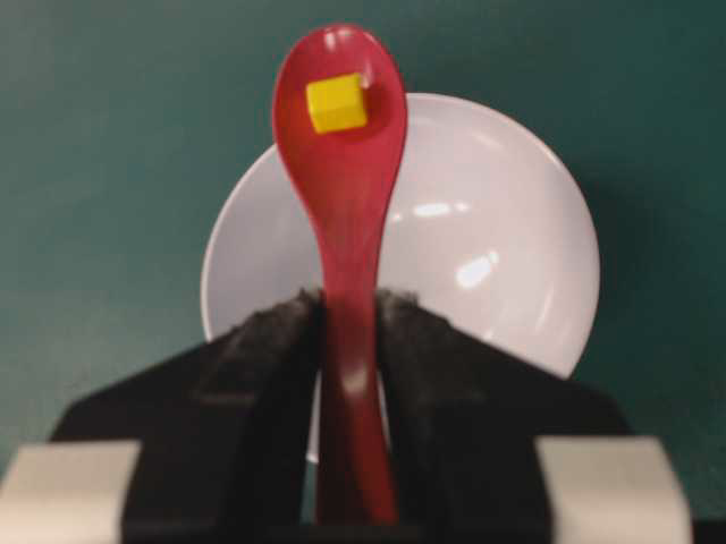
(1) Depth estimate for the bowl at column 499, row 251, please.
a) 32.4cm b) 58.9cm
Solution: a
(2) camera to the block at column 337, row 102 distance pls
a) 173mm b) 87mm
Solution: a
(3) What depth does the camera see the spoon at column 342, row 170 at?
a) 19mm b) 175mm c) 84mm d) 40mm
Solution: b
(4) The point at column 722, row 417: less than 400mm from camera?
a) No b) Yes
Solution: b
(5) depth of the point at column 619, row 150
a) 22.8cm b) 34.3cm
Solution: b
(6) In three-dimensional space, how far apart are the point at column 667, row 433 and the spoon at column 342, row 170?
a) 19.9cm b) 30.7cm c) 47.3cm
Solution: a
